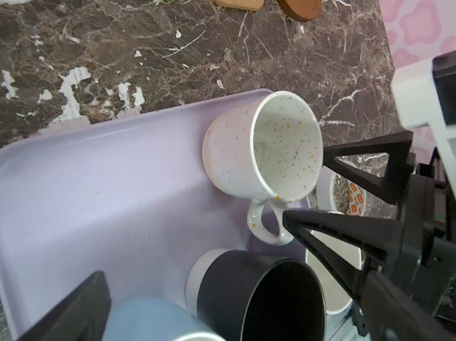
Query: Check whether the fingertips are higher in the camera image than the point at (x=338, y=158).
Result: no
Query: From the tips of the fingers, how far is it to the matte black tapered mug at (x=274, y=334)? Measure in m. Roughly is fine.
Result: approx 0.18m
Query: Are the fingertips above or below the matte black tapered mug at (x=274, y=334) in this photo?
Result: above
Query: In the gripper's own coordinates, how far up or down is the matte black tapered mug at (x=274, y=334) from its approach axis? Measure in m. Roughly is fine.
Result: down: 0.16m
